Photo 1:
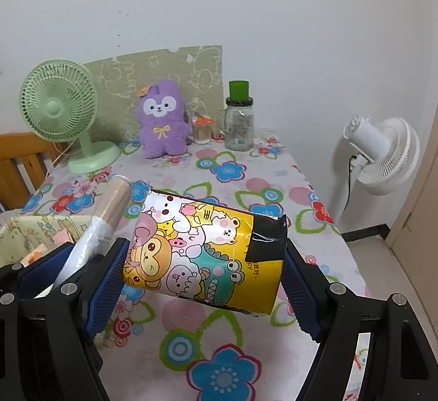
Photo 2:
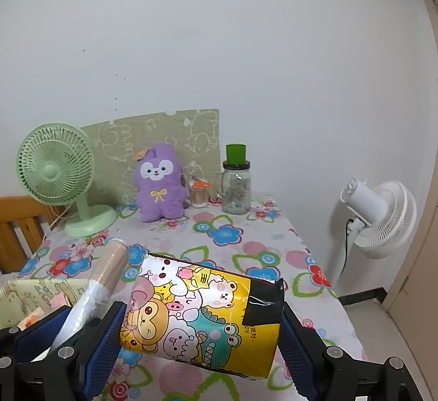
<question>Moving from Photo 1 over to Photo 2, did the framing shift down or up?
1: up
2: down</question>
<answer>1: up</answer>
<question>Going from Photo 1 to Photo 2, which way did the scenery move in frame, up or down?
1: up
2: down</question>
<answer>2: down</answer>
